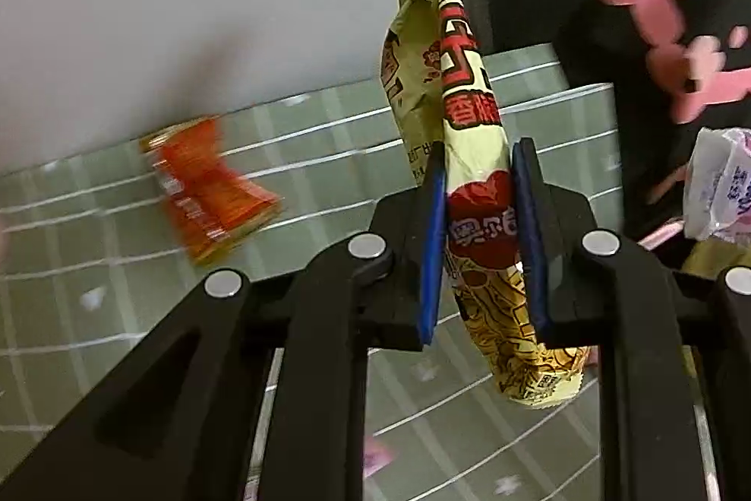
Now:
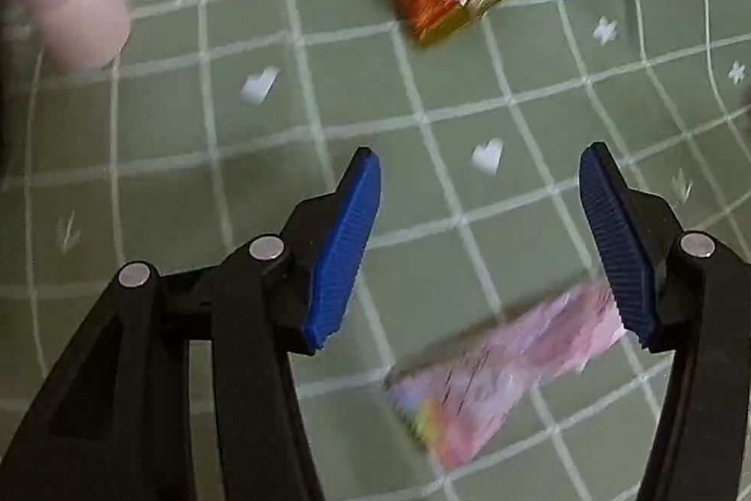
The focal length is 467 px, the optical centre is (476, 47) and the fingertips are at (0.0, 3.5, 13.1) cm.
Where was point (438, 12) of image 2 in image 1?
[207, 243]
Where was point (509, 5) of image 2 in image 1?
[270, 228]
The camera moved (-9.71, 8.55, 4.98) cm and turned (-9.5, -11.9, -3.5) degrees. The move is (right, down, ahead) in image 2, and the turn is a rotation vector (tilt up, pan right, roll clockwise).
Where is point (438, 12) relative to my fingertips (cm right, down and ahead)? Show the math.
In image 1: (207, 243)
Lens distortion: too large to triangulate
Depth by eye ≈ 21.9 cm
Right of the camera = (x - centre x) × depth / focal length = (438 - 476) × 21.9 / 467 = -1.8 cm
Down from the camera = (y - centre y) × depth / focal length = (12 - 47) × 21.9 / 467 = -1.6 cm
Offset = (right, down, depth) - fingertips = (-1.8, -1.6, 21.9) - (0.0, 3.5, 13.1) = (-1.8, -5.1, 8.8) cm
Between the fingers? no
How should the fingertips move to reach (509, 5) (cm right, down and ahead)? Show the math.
In image 1: (270, 228)
Lens distortion: too large to triangulate
Depth by eye ≈ 25.0 cm
Right of the camera = (x - centre x) × depth / focal length = (509 - 476) × 25.0 / 467 = 1.8 cm
Down from the camera = (y - centre y) × depth / focal length = (5 - 47) × 25.0 / 467 = -2.2 cm
Offset = (right, down, depth) - fingertips = (1.8, -2.2, 25.0) - (0.0, 3.5, 13.1) = (1.8, -5.7, 11.9) cm
Between the fingers? no
